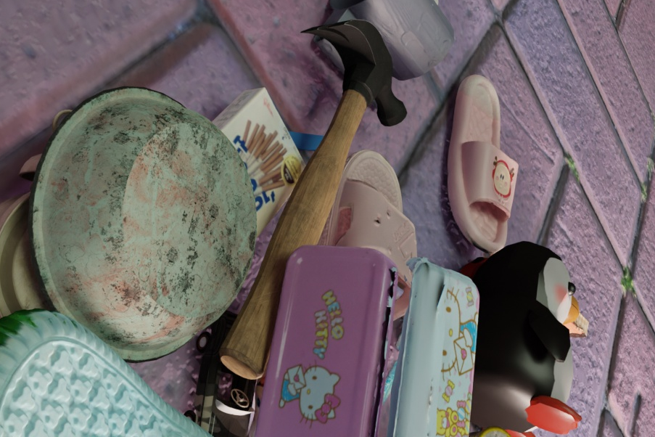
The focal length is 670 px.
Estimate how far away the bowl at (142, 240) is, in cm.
37.7
